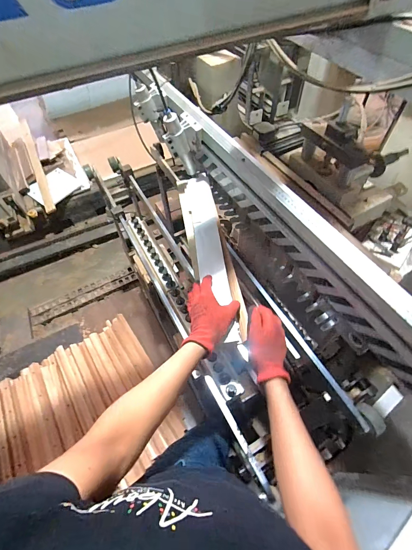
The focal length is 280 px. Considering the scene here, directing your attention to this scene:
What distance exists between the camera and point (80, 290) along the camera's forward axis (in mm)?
1667

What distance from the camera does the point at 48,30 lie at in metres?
0.297

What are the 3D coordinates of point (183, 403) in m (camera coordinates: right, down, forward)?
(-0.091, 0.512, 1.113)

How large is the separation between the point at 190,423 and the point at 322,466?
73.3 cm

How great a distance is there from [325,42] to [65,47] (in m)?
0.486

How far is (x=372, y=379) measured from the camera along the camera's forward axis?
138.2cm

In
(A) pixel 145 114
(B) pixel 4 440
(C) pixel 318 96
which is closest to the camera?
(A) pixel 145 114

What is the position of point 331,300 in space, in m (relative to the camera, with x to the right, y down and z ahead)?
(0.252, 0.052, 0.562)

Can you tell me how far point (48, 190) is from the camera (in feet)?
5.918

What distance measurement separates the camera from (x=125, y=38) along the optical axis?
334 millimetres

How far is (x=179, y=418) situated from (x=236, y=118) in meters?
1.100

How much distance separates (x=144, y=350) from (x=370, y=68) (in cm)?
115.9

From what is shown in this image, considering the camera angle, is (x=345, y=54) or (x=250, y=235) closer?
(x=345, y=54)

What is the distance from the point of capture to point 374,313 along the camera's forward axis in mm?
463

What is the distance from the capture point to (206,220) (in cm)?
76.6

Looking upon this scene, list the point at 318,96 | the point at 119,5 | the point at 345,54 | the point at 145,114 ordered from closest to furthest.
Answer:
the point at 119,5
the point at 345,54
the point at 145,114
the point at 318,96

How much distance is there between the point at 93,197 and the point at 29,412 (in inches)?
55.78

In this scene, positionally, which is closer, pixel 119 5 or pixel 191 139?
pixel 119 5

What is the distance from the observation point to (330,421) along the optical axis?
877 mm

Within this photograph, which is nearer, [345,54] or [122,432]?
[122,432]

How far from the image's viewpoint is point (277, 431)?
46.0 centimetres

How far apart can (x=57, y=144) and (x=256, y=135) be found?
1.758m

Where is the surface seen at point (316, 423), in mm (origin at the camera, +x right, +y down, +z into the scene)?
(357, 479, 901)
